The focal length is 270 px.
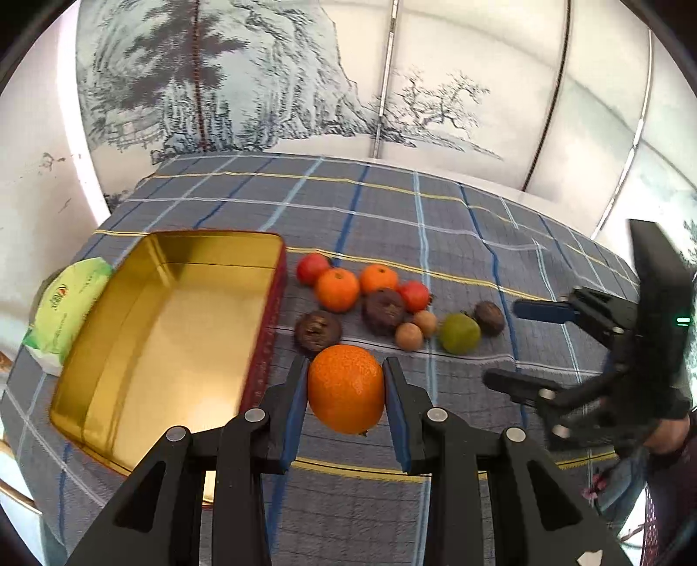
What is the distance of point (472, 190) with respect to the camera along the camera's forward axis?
0.510 metres

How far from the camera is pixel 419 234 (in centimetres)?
35.8

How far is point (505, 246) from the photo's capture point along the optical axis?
366mm

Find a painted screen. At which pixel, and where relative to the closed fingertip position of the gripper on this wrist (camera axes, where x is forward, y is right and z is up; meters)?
[306,88], offset (0.394, -0.103, 0.561)

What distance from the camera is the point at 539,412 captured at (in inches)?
4.72

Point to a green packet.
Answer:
(70, 300)

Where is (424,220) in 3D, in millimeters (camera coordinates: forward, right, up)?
(388, 119, 116)

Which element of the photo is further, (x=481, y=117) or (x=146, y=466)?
(x=481, y=117)

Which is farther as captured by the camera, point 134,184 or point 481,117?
point 134,184

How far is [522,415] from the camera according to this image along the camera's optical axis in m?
0.189

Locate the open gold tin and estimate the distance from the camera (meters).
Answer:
[173,331], 0.220 meters

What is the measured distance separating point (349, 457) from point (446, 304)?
7.25 inches

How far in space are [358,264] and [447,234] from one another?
0.155m

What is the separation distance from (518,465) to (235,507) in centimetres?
7.0

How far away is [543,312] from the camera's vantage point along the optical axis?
18.3cm

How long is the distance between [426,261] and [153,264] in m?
0.334

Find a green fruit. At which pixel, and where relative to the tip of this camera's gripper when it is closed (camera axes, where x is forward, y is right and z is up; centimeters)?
[459,331], offset (8.7, 9.8, 0.4)

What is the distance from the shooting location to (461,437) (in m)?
0.064

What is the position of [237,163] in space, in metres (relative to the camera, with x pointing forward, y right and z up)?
(0.504, -0.241, 0.292)

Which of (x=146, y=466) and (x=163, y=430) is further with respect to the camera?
(x=163, y=430)

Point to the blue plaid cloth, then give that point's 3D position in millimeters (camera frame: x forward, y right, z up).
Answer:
[393,208], at (404, 73, 137)

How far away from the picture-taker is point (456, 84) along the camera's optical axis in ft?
1.627
